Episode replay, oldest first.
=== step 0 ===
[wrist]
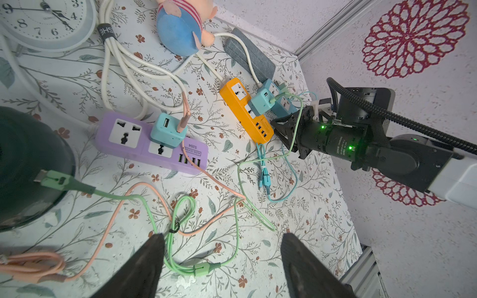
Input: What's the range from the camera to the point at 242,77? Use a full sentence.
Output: The depth of the point at 242,77 is 44.0 cm.
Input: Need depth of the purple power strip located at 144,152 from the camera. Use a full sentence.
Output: From the viewpoint of this photo, the purple power strip located at 144,152 is 23.2 cm away.
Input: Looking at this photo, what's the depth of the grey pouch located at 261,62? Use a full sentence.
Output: Seen from the camera, the grey pouch located at 261,62 lies at a depth of 46.0 cm.
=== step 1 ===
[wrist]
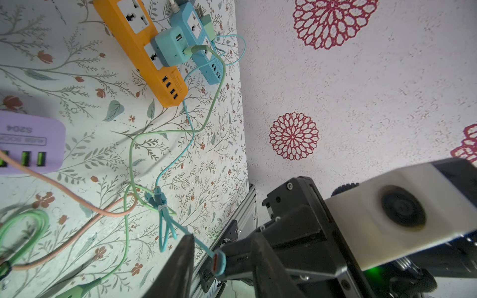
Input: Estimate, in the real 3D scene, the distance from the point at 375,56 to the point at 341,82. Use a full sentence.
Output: Taking depth into account, the point at 375,56 and the point at 341,82 are 9.3 cm apart.
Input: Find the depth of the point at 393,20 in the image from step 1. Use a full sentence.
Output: Looking through the camera, the point at 393,20 in the image from step 1 is about 42.4 cm away.
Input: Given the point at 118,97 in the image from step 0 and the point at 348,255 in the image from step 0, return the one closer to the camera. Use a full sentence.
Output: Between the point at 118,97 in the image from step 0 and the point at 348,255 in the image from step 0, the one that comes first in depth is the point at 118,97 in the image from step 0.
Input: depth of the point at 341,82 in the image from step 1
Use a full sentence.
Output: The range from the camera to the point at 341,82 in the image from step 1 is 50.8 cm.
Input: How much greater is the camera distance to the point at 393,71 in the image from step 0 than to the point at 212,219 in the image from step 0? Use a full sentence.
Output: The point at 393,71 in the image from step 0 is more remote from the camera than the point at 212,219 in the image from step 0 by 22.7 cm.
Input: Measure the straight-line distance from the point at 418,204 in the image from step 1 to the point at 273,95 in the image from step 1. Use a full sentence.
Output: The point at 418,204 in the image from step 1 and the point at 273,95 in the image from step 1 are 56.7 cm apart.
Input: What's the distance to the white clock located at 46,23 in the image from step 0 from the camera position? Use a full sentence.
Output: From where the picture was taken, the white clock located at 46,23 in the image from step 0 is about 19.4 cm away.
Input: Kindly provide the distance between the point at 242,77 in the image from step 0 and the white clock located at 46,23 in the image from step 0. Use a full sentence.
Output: From the point at 242,77 in the image from step 0 to the white clock located at 46,23 in the image from step 0 it is 35.3 cm.
